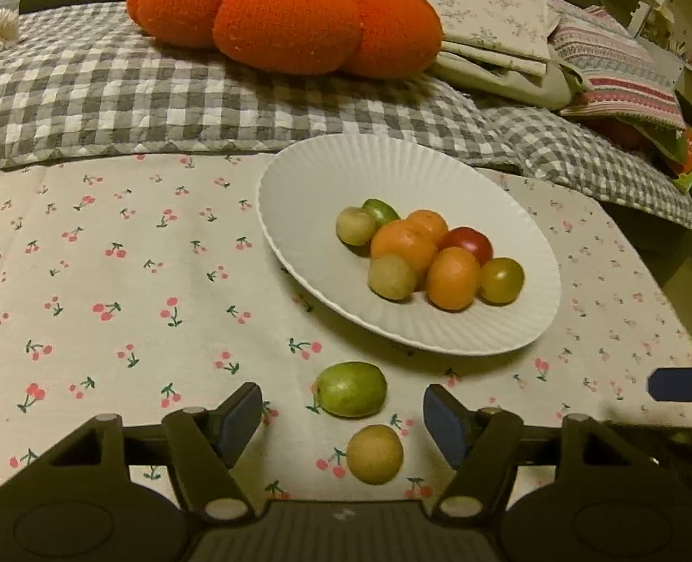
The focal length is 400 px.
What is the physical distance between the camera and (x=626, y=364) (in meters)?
0.271

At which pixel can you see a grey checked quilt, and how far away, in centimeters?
[81,93], 26.3 centimeters

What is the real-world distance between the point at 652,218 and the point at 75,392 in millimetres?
843

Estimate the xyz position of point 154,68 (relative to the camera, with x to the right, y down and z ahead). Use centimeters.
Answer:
(-17.3, -19.6, 29.6)

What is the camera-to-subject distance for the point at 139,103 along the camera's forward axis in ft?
0.927

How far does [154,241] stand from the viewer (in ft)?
0.771

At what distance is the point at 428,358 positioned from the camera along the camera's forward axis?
0.742 feet

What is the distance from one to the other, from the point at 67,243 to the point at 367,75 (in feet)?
1.015

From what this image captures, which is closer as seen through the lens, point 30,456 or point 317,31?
point 30,456

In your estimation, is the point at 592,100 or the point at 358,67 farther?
the point at 592,100

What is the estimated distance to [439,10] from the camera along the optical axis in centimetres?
53.8

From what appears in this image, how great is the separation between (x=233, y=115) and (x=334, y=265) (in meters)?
0.177

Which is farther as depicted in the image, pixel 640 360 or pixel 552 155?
pixel 552 155

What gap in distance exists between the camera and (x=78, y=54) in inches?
10.92

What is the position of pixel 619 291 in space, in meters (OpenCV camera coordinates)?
(0.277, 0.008, 0.337)

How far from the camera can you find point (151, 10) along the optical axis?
0.891 ft

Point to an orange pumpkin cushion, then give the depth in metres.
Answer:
[290,13], 0.275 metres

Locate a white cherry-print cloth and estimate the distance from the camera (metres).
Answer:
(81, 286), 0.202 metres

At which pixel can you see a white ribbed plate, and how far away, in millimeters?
[327,173], 290 millimeters

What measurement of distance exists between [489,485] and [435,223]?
226mm

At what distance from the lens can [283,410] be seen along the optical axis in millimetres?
186
